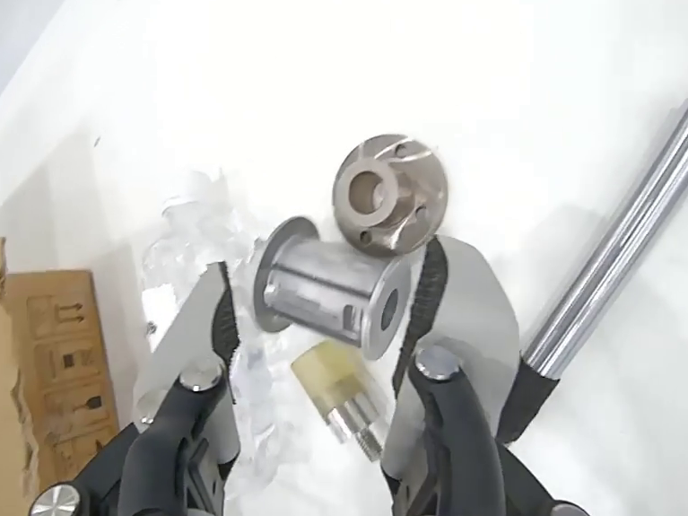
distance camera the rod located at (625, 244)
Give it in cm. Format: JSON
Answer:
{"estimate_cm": 14.5}
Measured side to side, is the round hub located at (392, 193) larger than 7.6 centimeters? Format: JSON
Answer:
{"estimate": false}
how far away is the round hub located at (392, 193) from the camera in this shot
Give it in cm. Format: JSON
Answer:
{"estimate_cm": 17.5}
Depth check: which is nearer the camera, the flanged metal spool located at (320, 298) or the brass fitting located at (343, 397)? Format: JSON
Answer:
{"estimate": "flanged metal spool"}
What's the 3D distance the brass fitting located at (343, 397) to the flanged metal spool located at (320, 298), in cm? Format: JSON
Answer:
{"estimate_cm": 5.9}
